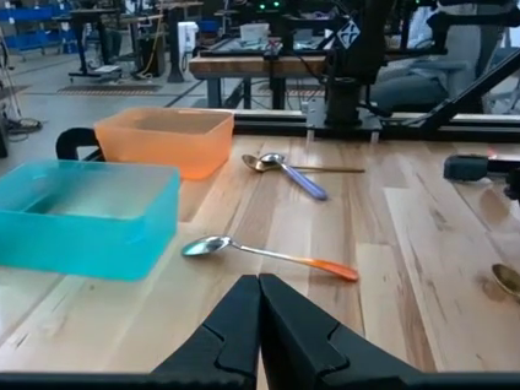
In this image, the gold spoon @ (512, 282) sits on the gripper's right.
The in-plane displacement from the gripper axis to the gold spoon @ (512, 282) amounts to 23 centimeters right and 10 centimeters down.
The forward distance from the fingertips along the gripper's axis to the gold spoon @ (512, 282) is 19 centimeters.
